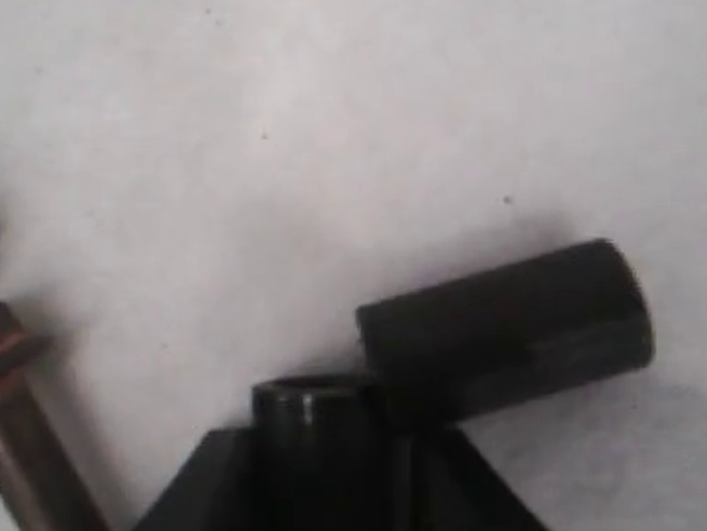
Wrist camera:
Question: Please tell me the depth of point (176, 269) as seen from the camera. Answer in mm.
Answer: 131

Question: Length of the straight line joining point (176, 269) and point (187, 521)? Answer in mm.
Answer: 49

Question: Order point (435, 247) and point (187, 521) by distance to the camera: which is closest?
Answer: point (187, 521)

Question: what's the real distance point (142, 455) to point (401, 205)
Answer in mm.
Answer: 53

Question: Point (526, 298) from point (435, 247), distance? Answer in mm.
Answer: 24

